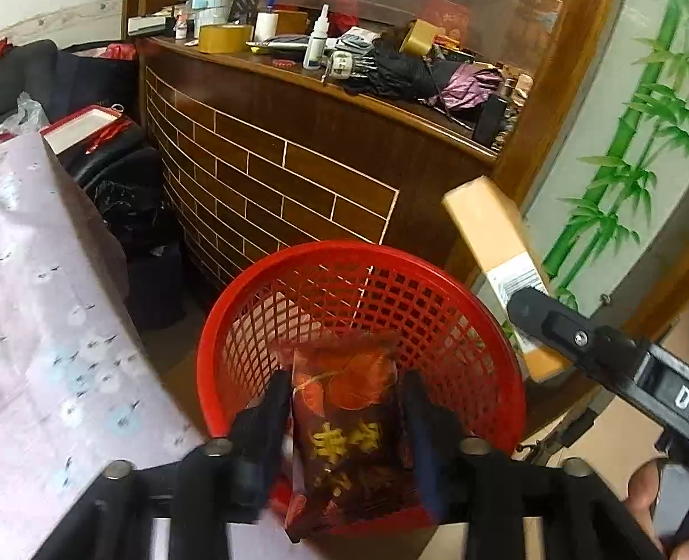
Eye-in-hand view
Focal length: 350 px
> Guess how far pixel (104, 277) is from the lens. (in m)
0.256 m
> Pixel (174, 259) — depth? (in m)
0.907 m
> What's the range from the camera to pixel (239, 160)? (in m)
0.621 m
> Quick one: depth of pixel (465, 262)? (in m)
0.461 m
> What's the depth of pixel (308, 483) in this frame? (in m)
0.091 m
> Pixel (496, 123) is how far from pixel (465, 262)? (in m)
0.194 m
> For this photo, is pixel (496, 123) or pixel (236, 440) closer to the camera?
Pixel (236, 440)
